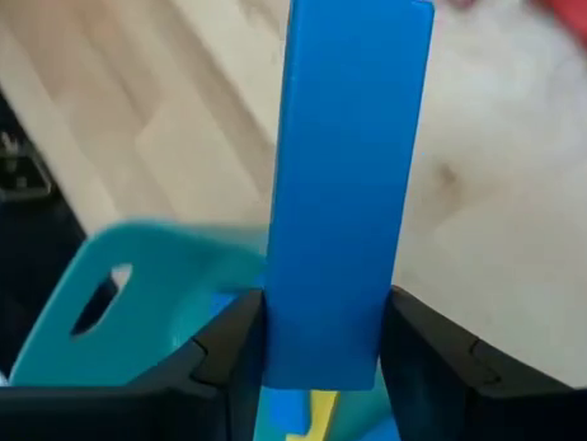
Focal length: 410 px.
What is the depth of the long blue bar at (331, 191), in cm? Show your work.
Physical size: about 2.9 cm
Edge pixels: (275, 186), (404, 199)
Size in pixels = sqrt((404 - 275)^2 + (199 - 186)^2) = 130 px
Distance from the camera = focal length * physical size / size in pixels = 410 * 2.9 / 130 = 9.1 cm
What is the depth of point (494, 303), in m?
0.227
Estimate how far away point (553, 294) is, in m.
0.214
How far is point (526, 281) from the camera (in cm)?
21.8
